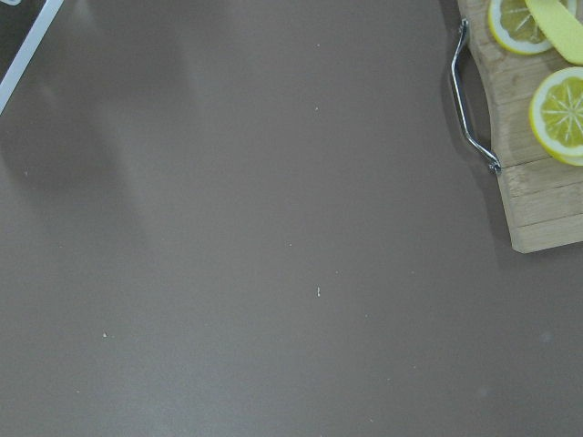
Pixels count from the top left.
1. Is pixel (499, 96) less than 30 inches from the camera? Answer yes or no.
Yes.
2. Where along the depth axis is pixel (450, 310), counting from the camera?
12.9 inches.
3. Tell me the distance from the viewpoint to pixel (512, 216).
12.0 inches.
4. More than 8.4 inches between the camera and pixel (136, 212)? Answer yes or no.
Yes.
